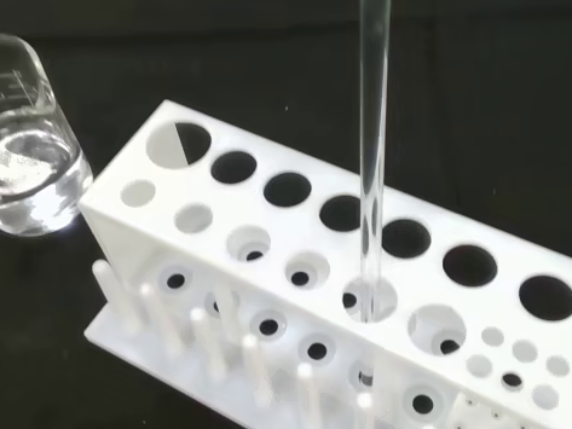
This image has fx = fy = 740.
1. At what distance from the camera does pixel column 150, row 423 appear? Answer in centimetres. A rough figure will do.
36 centimeters or so.
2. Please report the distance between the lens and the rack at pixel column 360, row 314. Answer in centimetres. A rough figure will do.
Its depth is about 29 centimeters.
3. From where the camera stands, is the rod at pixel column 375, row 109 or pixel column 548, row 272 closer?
The rod at pixel column 375, row 109, I think.
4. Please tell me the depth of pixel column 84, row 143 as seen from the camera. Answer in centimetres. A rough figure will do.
Around 47 centimeters.
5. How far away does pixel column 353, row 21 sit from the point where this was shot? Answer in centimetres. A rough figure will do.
I'd say 51 centimeters.
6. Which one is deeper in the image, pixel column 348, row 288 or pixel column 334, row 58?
The more distant is pixel column 334, row 58.
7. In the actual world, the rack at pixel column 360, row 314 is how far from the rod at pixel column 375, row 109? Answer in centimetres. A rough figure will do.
Approximately 10 centimeters.
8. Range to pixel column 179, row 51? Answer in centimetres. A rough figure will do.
I'd say 51 centimeters.
